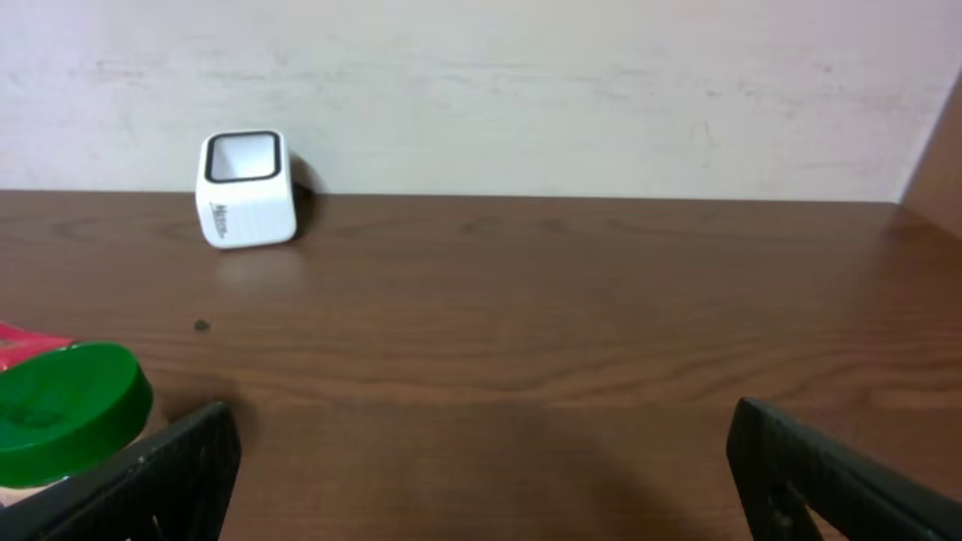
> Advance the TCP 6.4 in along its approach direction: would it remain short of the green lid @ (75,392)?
No.
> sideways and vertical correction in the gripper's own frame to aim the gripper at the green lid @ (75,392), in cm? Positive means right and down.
[-17.5, 6.5]
